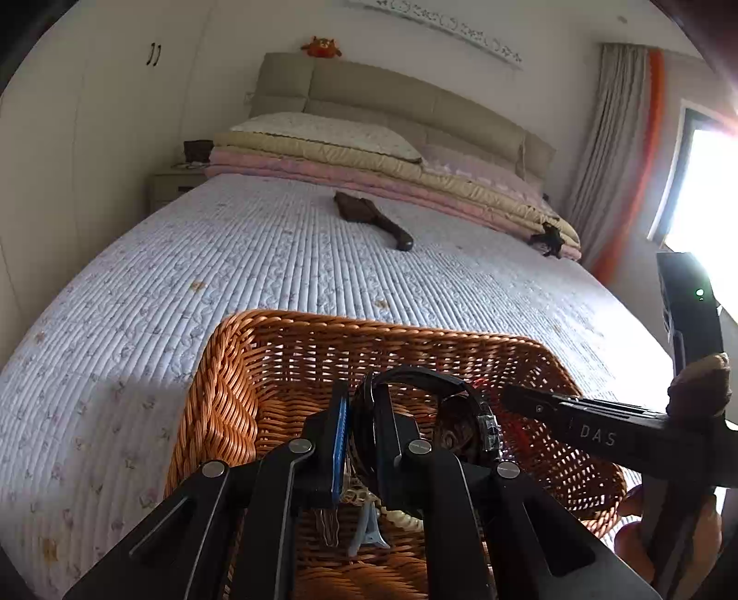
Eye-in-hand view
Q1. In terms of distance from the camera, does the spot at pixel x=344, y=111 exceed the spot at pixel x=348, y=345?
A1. yes

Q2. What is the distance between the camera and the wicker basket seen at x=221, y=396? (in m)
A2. around 0.135 m

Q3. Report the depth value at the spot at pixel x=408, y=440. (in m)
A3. around 0.086 m

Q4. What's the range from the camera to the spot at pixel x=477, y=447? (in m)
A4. around 0.103 m

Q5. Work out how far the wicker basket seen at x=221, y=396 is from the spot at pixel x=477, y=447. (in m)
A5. around 0.128 m

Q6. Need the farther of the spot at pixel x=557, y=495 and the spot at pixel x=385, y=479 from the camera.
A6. the spot at pixel x=557, y=495

